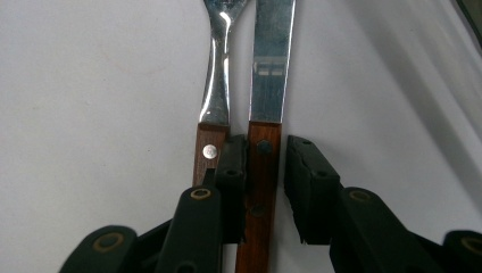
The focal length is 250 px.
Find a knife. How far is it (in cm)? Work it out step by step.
Location: (269, 61)
Edges: (248, 135), (280, 137)
Size in the image = sqrt((280 - 248)^2 + (137 - 135)^2) = 32 px
True size ≈ 1.1 cm
Distance from the camera = focal length * true size / size in the image = 250 * 1.1 / 32 = 8.6 cm
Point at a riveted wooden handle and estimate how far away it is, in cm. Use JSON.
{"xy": [265, 132], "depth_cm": 8.5}
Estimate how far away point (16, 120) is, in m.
0.109
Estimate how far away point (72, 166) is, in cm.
11.2
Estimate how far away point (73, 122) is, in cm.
10.8
